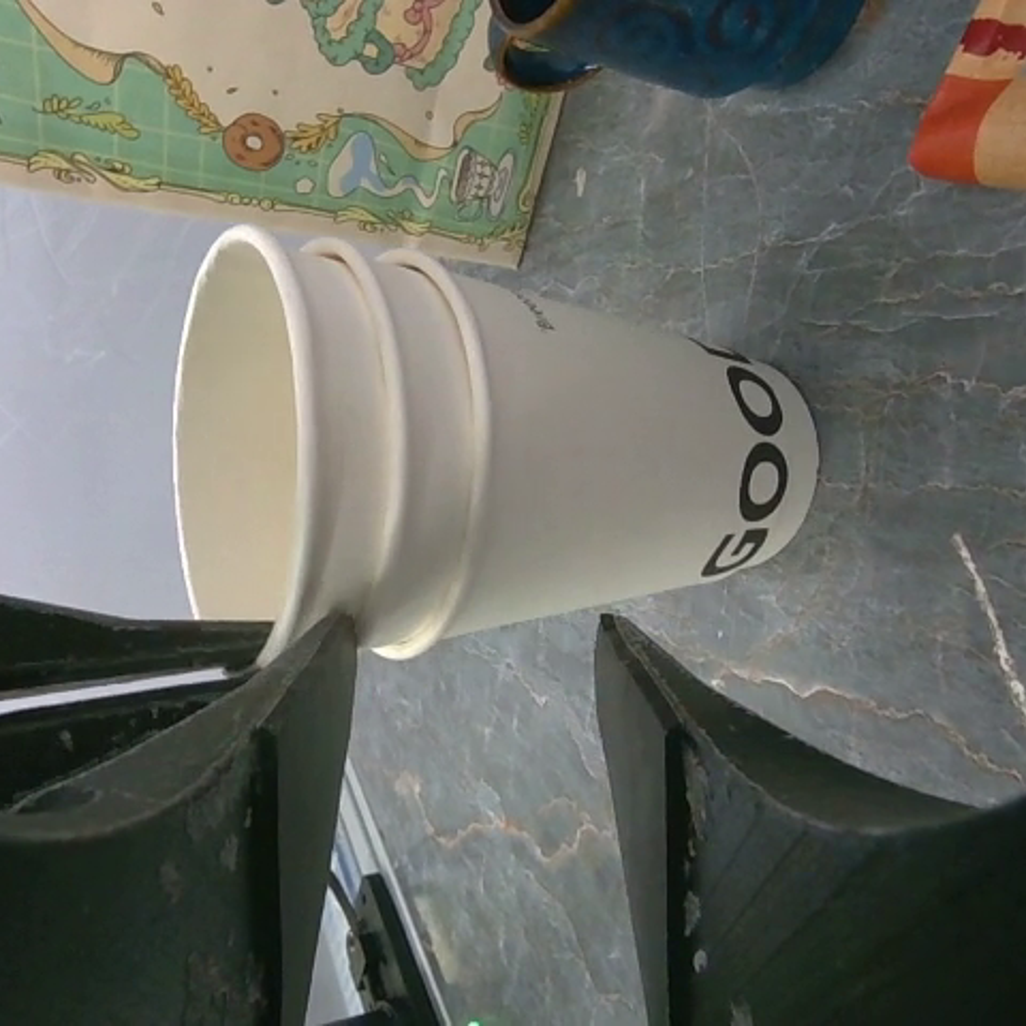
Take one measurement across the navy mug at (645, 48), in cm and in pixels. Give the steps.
Physical span ≈ 9.2 cm
Endpoints: (490, 48), (838, 48)
Apparent span = 838 - 490 = 348 px
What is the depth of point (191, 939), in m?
0.065
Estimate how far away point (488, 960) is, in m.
0.372
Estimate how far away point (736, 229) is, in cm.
24.5
